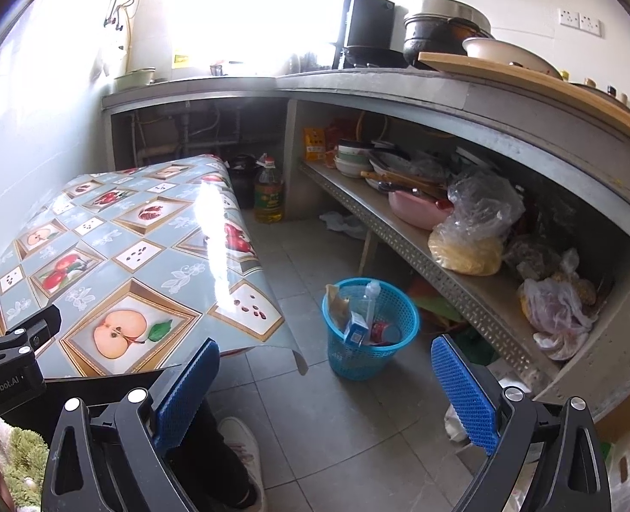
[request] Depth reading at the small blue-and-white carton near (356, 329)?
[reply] 572 mm.
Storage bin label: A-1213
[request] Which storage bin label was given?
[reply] Bin A-1213.
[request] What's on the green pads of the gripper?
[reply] The pads are blue, and nothing is on them.
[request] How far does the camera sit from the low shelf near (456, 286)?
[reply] 528 mm.
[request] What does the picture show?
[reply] A kitchen with a fruit-patterned tablecloth, a curved counter with cookware on top and cluttered shelving below, a bin on the tiled floor, and gripper jaws in front.
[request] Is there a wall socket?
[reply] Yes, there are sockets on the wall at the upper right.
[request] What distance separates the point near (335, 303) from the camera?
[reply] 680 mm.
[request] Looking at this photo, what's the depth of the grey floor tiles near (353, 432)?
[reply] 561 mm.
